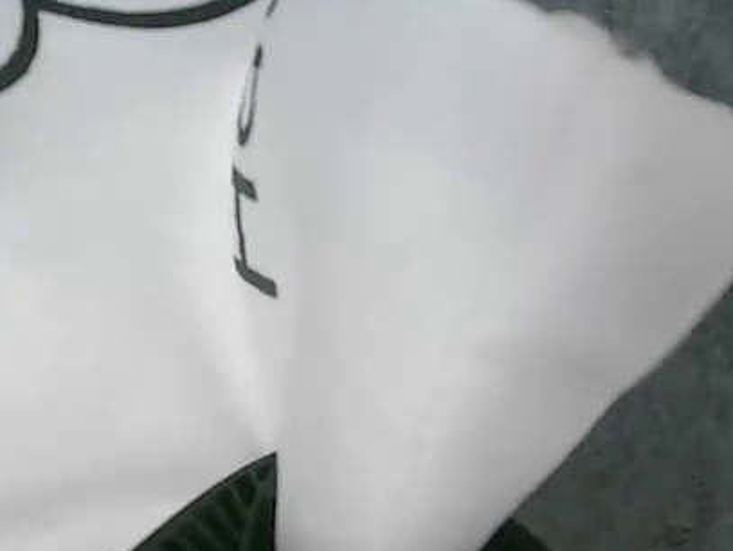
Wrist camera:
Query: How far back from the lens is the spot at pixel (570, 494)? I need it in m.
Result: 0.203 m
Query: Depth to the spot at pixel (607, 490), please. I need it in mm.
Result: 206 mm
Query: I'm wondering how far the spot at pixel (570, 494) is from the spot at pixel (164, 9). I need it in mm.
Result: 145 mm
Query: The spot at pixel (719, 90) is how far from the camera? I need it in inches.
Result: 7.1 in
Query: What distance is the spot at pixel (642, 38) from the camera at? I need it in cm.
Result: 17.3 cm
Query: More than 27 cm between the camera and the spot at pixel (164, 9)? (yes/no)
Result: no
